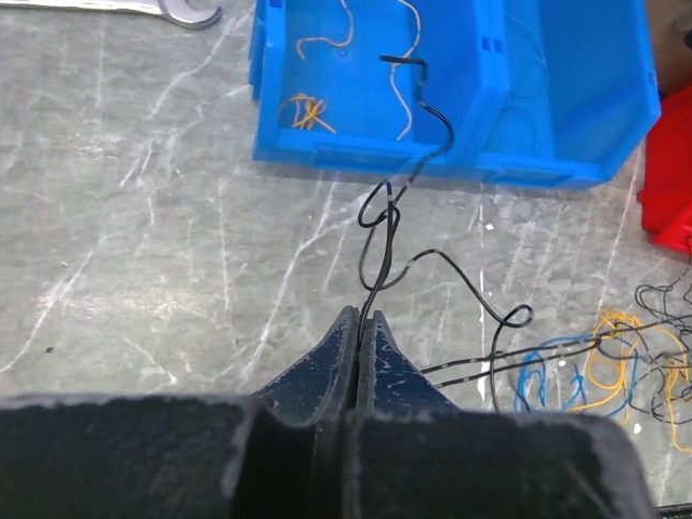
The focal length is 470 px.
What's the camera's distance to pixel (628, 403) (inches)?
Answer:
I'd estimate 16.8 inches.
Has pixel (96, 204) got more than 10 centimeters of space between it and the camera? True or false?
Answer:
True.
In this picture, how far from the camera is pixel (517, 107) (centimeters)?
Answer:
Maybe 44.4 centimeters.
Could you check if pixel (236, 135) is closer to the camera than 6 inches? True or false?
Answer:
False.
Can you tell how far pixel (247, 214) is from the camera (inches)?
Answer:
14.2 inches from the camera.
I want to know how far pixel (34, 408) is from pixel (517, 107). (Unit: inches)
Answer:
Just about 18.8 inches.
